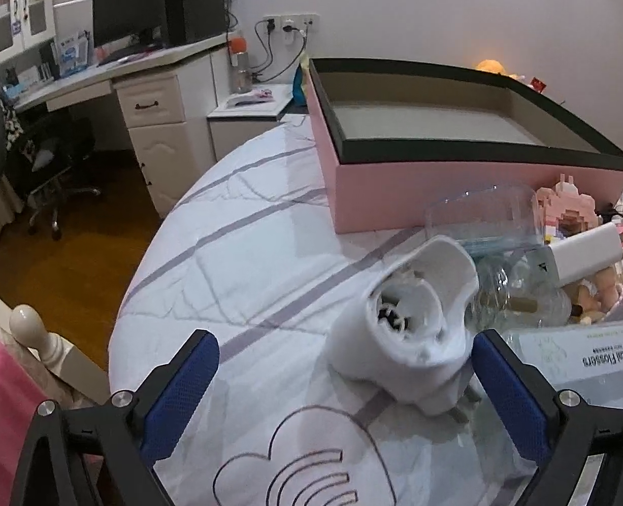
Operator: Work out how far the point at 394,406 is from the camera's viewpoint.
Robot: Approximately 110 mm.
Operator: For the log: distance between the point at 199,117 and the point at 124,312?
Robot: Approximately 1111 mm.
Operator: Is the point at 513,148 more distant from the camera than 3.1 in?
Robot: Yes.
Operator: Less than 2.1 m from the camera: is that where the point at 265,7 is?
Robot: Yes.
